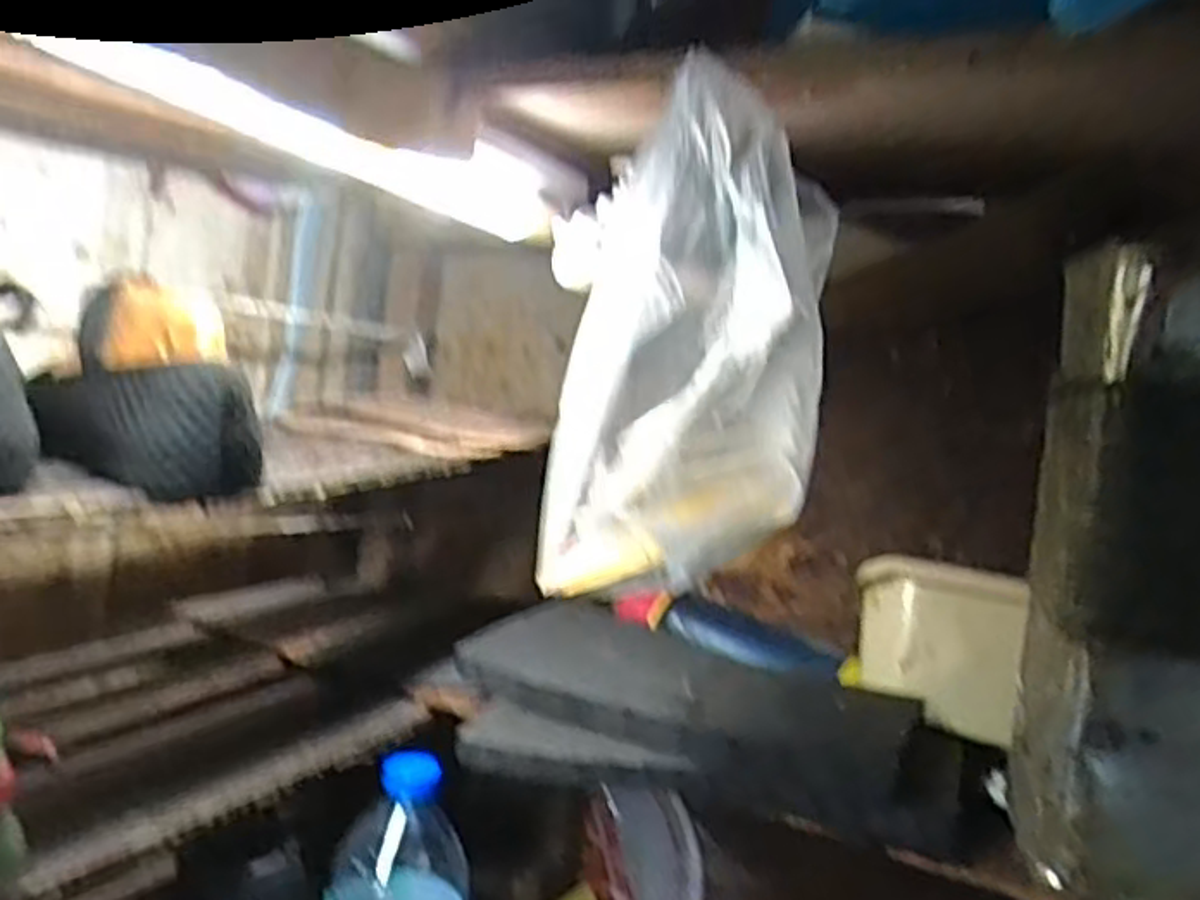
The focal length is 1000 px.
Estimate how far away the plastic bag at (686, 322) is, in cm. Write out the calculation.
Endpoints: (703, 50), (672, 591)
Real size ~ 24.6 cm
Size in pixels = sqrt((703 - 672)**2 + (591 - 50)**2) = 542 px
Depth = focal length * real size / size in pixels = 1000 * 24.6 / 542 = 45.4 cm
